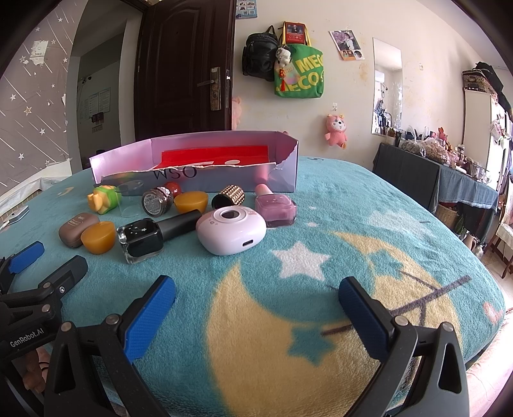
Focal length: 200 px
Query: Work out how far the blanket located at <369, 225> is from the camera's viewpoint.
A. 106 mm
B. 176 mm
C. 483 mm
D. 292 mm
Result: B
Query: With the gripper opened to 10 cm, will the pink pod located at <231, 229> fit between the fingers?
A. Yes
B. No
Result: A
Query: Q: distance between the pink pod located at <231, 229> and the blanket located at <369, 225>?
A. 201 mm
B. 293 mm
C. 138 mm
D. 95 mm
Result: C
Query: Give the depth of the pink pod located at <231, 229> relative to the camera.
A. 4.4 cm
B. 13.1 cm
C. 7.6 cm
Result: B
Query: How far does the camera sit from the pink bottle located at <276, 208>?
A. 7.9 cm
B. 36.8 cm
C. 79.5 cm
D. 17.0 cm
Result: D
